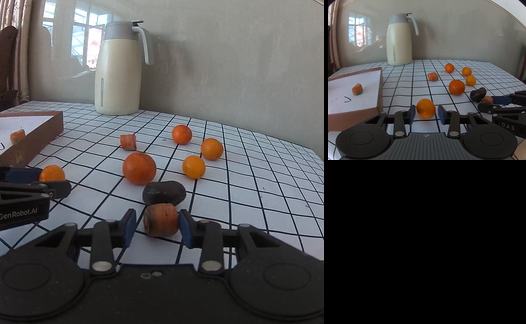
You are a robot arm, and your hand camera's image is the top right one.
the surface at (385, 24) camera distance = 44.6 centimeters
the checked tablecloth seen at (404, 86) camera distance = 27.0 centimeters
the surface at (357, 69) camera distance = 42.2 centimeters
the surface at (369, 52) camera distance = 51.6 centimeters
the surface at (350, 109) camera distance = 16.4 centimeters
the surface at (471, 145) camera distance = 4.5 centimeters
